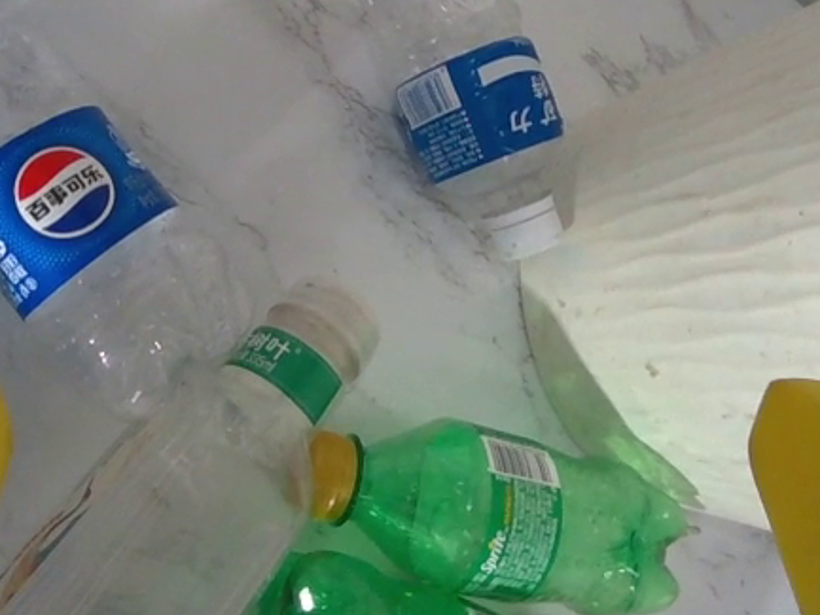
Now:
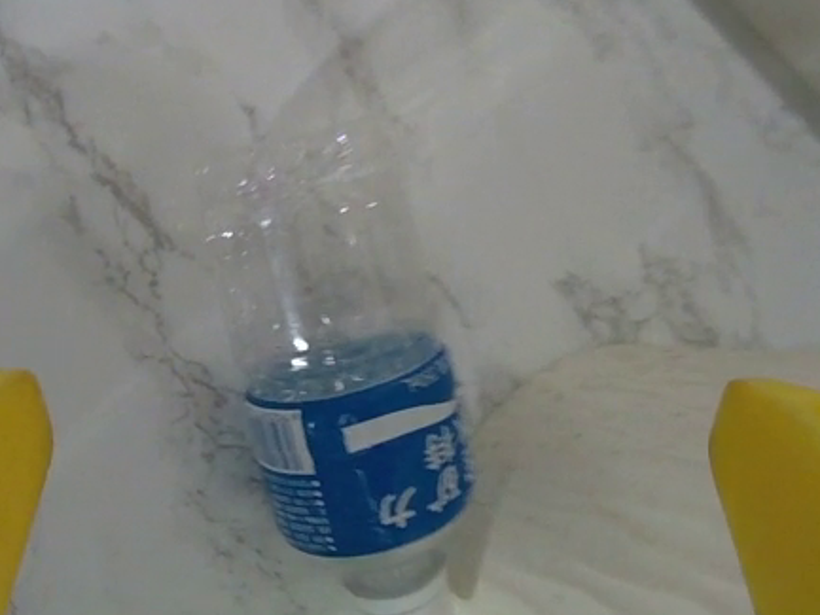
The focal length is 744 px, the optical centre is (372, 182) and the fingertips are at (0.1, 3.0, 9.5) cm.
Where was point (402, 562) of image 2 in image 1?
[526, 175]
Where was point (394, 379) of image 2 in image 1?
[504, 39]
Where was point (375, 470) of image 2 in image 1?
[503, 95]
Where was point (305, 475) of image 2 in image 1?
[455, 110]
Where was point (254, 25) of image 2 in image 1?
out of view
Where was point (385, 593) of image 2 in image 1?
[516, 207]
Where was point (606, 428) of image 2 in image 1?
[640, 128]
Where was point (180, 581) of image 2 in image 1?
[367, 237]
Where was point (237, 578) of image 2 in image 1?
[403, 240]
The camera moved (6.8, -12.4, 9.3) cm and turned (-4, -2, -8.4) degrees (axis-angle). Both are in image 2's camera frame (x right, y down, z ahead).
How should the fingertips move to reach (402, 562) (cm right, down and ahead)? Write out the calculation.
Same point in image 1: (526, 175)
Lens distortion: small
With the camera's turn undone = (526, 175) rotated by (4, 2, 8.4) degrees = (557, 148)
Shift in y = 148 - 562 = -414 px
Pixels from centre = 148 - 182 = -34 px
Depth = (focal length * move down - pixels from centre * move ahead) / shift = (744 * (-12.4) - (-34) * 9.3) / (-414) = (-9225.6 - (-316.2)) / (-414) = -8909.4 / (-414) = 21.5 cm
Right of the camera = (x - centre x) * depth / focal length = (402 - 372) * 21.5 / 744 = 0.9 cm
Down from the camera = (y - centre y) * depth / focal length = (562 - 182) * 21.5 / 744 = 11.0 cm
From the fingertips = (right, down, depth) - fingertips = (0.9, 11.0, 21.5) - (0.1, 3.0, 9.5) = (0.8, 8.0, 12.0) cm
Between the fingers? no
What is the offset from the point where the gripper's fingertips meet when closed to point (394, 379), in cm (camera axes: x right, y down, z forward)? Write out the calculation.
Same point in image 1: (504, 39)
Lens distortion: small
With the camera's turn undone = (504, 39) rotated by (4, 2, 8.4) degrees = (557, 7)
Shift in y = 7 - 379 = -372 px
Pixels from centre = 7 - 182 = -175 px
Depth = (focal length * move down - pixels from centre * move ahead) / shift = (744 * (-12.4) - (-175) * 9.3) / (-372) = (-9225.6 - (-1627.5)) / (-372) = -7598.1 / (-372) = 20.4 cm
Right of the camera = (x - centre x) * depth / focal length = (394 - 372) * 20.4 / 744 = 0.6 cm
Down from the camera = (y - centre y) * depth / focal length = (379 - 182) * 20.4 / 744 = 5.4 cm
From the fingertips = (right, down, depth) - fingertips = (0.6, 5.4, 20.4) - (0.1, 3.0, 9.5) = (0.5, 2.4, 10.9) cm
Between the fingers? no
